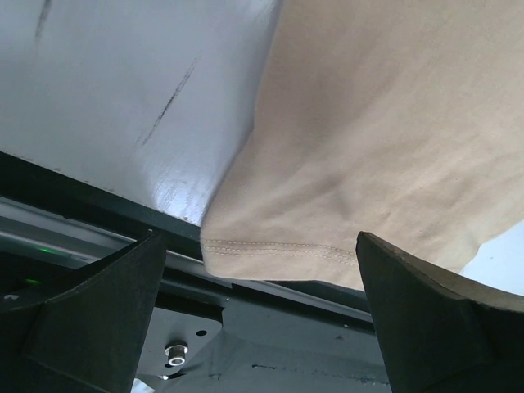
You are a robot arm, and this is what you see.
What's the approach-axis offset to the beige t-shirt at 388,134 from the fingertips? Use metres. 0.025 m
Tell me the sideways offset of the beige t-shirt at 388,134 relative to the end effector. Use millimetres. 56 mm right
